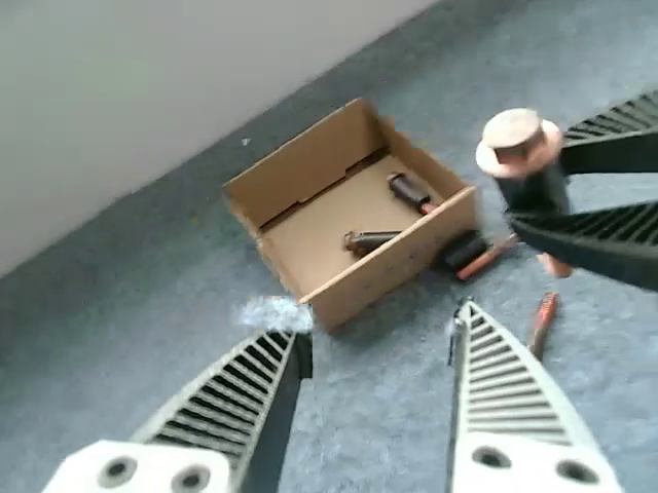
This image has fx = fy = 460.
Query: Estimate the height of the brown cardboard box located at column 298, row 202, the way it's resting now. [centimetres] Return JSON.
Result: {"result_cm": 4.9}
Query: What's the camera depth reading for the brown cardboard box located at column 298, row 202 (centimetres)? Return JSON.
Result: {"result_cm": 43.0}
